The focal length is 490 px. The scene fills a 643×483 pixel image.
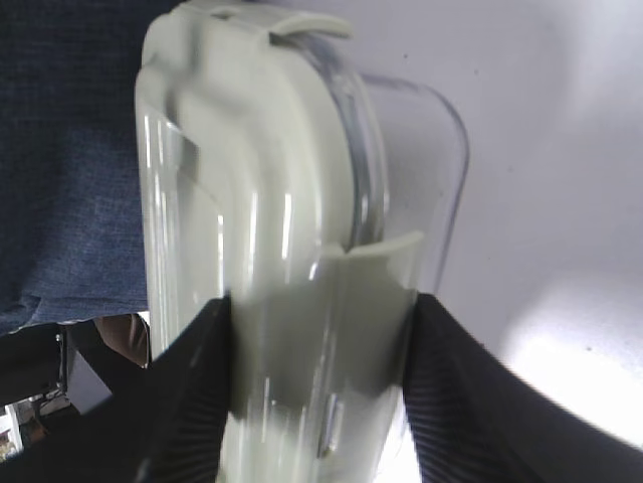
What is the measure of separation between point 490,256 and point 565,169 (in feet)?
0.103

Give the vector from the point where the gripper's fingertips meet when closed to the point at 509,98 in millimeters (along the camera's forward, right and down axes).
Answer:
(1, 47, -56)

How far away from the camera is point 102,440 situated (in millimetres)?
64

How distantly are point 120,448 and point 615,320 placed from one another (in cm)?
10.4

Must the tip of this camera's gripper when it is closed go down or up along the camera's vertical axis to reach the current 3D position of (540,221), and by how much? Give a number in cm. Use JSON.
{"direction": "up", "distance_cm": 2.6}

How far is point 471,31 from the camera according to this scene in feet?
0.412

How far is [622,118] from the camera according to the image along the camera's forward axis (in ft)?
0.335

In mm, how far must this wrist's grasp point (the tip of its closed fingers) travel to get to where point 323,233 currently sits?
42

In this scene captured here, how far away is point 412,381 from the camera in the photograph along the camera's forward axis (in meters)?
0.104

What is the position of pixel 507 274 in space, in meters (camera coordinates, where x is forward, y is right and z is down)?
(0.132, 0.049, 0.014)

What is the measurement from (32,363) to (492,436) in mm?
548

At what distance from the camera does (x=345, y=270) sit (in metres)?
0.087

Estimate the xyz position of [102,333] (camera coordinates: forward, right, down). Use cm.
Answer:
(48.0, -21.4, 10.7)

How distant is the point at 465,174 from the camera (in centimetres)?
13.7

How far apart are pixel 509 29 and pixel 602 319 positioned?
7.1 centimetres

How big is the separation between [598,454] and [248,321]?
0.064m

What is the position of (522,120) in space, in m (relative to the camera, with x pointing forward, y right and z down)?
(0.120, 0.048, -0.025)

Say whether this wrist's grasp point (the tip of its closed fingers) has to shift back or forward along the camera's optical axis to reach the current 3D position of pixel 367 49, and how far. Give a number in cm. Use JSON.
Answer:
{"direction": "forward", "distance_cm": 3.4}

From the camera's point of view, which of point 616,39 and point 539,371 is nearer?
point 616,39

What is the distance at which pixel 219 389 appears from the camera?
3.74 inches

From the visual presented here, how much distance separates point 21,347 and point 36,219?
1.334ft

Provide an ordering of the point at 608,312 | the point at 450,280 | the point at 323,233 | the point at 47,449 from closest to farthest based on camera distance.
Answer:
the point at 47,449 < the point at 323,233 < the point at 608,312 < the point at 450,280

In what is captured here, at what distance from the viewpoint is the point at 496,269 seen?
134 millimetres

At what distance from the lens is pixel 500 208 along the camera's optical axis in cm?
13.0

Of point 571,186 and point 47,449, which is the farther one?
point 571,186

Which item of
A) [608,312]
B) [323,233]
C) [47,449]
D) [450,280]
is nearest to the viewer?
[47,449]

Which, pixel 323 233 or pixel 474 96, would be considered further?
pixel 474 96
